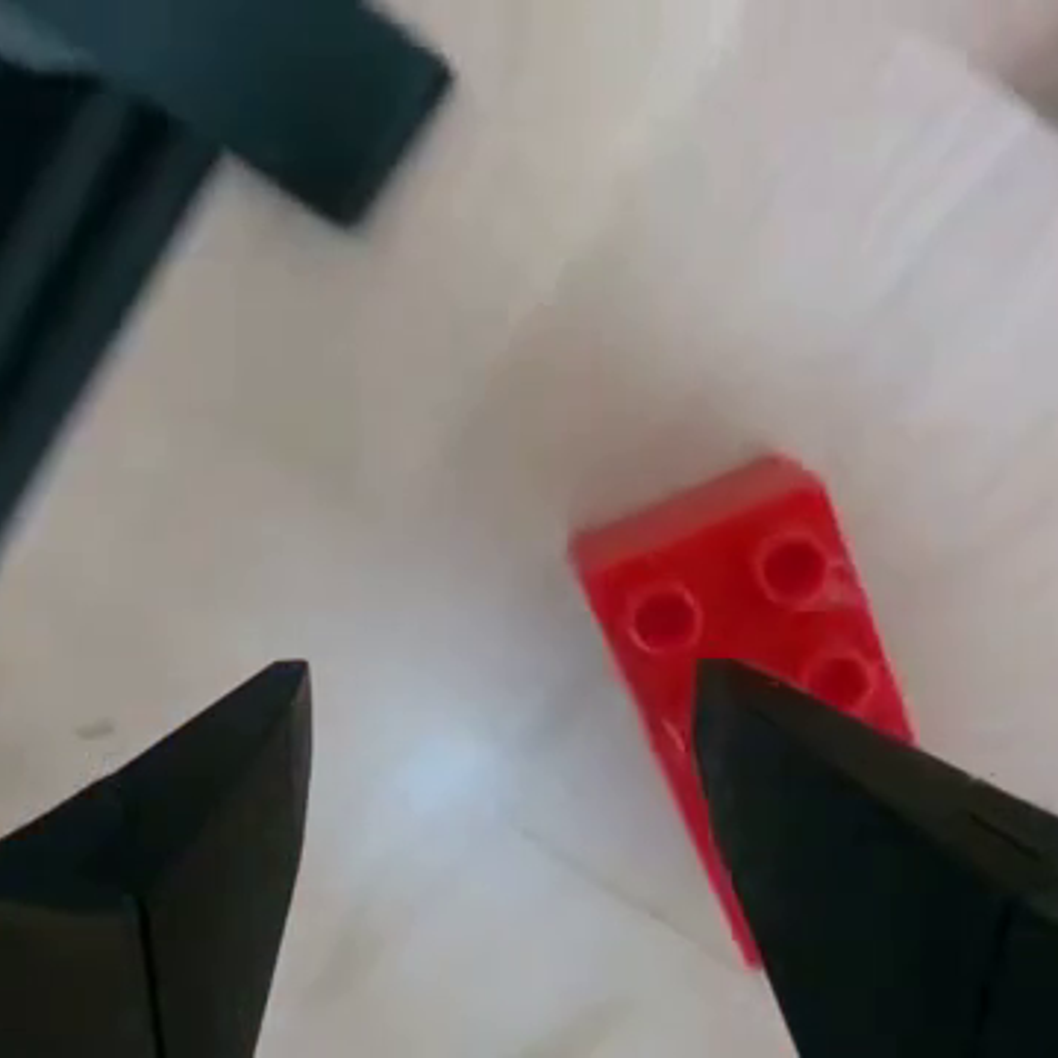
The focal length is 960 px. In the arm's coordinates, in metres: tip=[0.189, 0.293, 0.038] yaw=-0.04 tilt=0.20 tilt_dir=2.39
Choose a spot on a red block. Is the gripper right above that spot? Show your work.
Red block: pixel (718, 577)
Going straight down, the gripper lands at: (507, 615)
Offset right in the image: about 0.026 m
Offset up in the image: about 0.012 m
Image right, in the arm's axes = (cos(yaw), sin(yaw)) = (cos(-0.04), sin(-0.04)) = (0.999, -0.040)
Image up, in the arm's axes = (-sin(yaw), cos(yaw)) = (0.040, 0.999)
Move = offset right * image right + offset up * image up = 0.026 * (0.999, -0.040) + 0.012 * (0.040, 0.999) = (0.026, 0.011) m
Goal = tip + move = (0.189, 0.293) + (0.026, 0.011) = (0.215, 0.304) m
Distance to move = sqrt(0.026^2 + 0.011^2) = 0.028 m
Lined up (within 0.02 m)? 0.028 >= 0.02, so no
